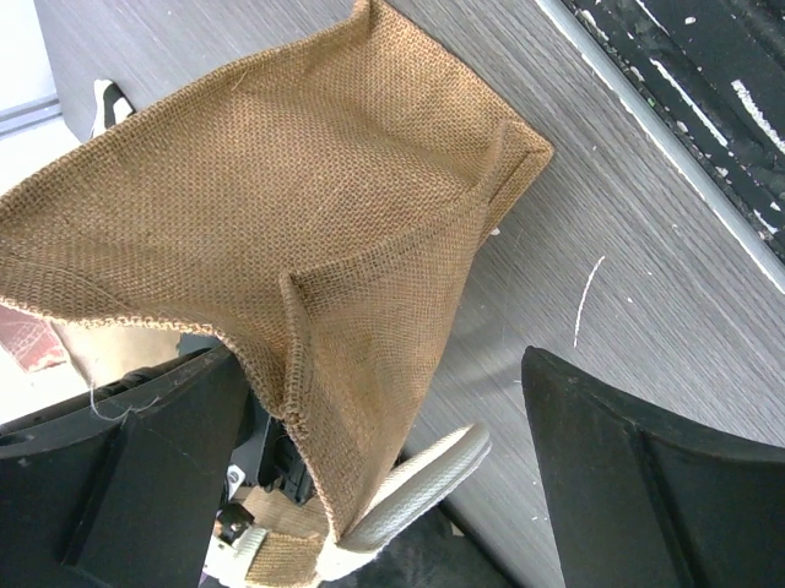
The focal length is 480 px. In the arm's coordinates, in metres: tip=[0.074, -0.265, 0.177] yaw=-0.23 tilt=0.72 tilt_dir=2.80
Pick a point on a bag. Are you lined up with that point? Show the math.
Bag: at (298, 207)
Spot straight below the gripper: (611, 148)
Gap right in the picture ≈ -0.073 m
Gap up in the picture ≈ 0.004 m
Picture right, in the arm's axes = (cos(yaw), sin(yaw)) = (cos(-0.23), sin(-0.23)) = (0.974, -0.228)
Picture up, in the arm's axes = (-sin(yaw), cos(yaw)) = (0.228, 0.974)
Move = gap right · picture right + gap up · picture up = -0.073 · (0.974, -0.228) + 0.004 · (0.228, 0.974) = (-0.070, 0.021) m
New position = tip + move = (0.074, -0.265) + (-0.070, 0.021) = (0.004, -0.244) m
Length of the move = √((-0.070)² + 0.021²) = 0.073 m
Lined up (within 0.02 m)? 0.073 ≥ 0.02, so no
